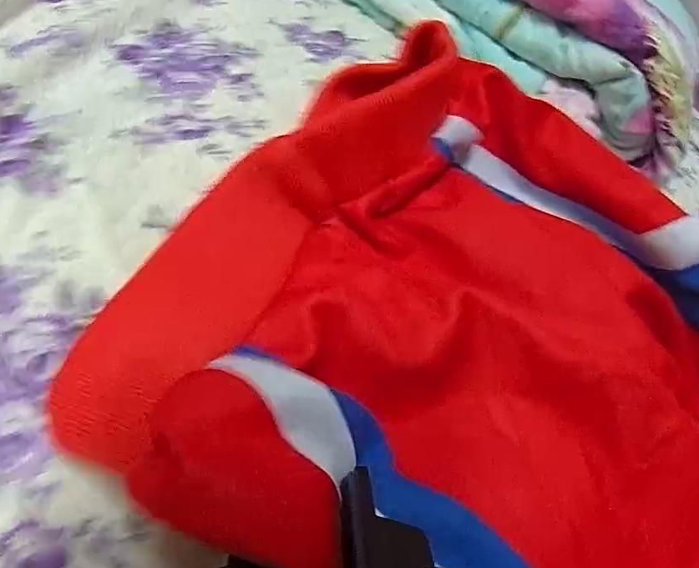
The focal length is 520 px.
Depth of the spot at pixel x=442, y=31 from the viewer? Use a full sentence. The distance between the lens and the spot at pixel x=442, y=31 is 19.7 centimetres.
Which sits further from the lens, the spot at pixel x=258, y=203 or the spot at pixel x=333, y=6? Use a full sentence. Checking the spot at pixel x=333, y=6 against the spot at pixel x=258, y=203, the farther from the camera turns out to be the spot at pixel x=333, y=6.
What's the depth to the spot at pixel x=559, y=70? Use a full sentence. Relative to the camera, the spot at pixel x=559, y=70 sits at a depth of 28.6 centimetres.
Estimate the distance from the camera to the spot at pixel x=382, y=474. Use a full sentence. The spot at pixel x=382, y=474 sits 12.3 centimetres from the camera.
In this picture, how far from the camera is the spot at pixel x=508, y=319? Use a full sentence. From the lens, the spot at pixel x=508, y=319 is about 17.5 centimetres away.
